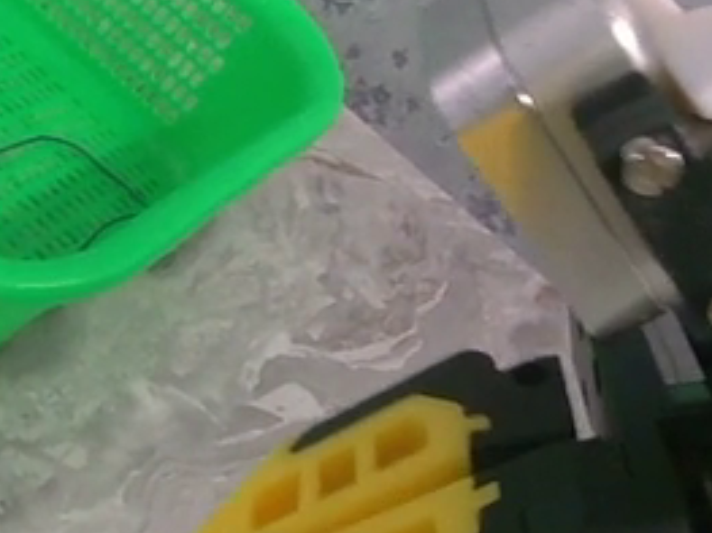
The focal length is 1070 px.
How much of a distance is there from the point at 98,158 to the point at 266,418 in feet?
0.48

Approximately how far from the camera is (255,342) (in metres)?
0.49

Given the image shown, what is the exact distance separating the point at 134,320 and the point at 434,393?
11.86 inches

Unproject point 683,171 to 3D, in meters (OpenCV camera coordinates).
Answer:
(0.033, -0.009, 0.107)

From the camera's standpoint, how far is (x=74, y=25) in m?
0.53

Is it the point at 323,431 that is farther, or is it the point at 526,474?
the point at 323,431

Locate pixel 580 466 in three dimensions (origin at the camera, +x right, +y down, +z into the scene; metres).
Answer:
(0.030, 0.027, 0.143)

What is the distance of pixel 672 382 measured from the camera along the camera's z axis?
0.15 m

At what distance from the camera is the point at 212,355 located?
0.47 m

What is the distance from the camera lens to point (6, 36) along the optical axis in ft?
1.72

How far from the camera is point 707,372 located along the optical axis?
0.493 feet

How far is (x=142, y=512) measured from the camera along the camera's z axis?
39.6 centimetres

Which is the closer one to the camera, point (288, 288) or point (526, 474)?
point (526, 474)

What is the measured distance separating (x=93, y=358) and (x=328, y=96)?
0.15 metres

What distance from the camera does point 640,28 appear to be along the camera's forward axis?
0.11 metres

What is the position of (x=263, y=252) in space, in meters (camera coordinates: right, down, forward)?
(-0.046, -0.007, 0.528)

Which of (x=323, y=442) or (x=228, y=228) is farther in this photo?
(x=228, y=228)

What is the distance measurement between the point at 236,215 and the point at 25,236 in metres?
0.12

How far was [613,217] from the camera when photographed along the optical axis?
0.363 ft

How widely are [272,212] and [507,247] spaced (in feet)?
0.55

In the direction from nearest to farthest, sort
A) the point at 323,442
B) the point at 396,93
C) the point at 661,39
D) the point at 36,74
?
the point at 661,39
the point at 323,442
the point at 36,74
the point at 396,93

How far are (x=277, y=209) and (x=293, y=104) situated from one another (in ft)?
0.30

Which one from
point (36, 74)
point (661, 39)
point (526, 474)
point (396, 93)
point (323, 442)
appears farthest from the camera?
point (396, 93)
